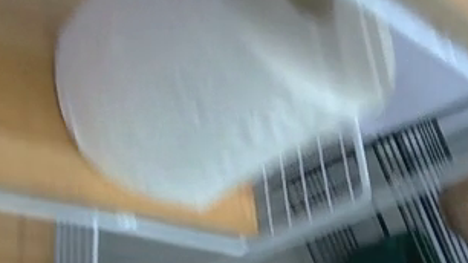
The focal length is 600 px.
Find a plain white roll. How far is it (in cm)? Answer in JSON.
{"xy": [208, 61], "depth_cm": 19.6}
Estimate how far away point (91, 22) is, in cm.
23.0
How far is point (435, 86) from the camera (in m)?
0.811
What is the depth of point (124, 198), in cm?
26.0
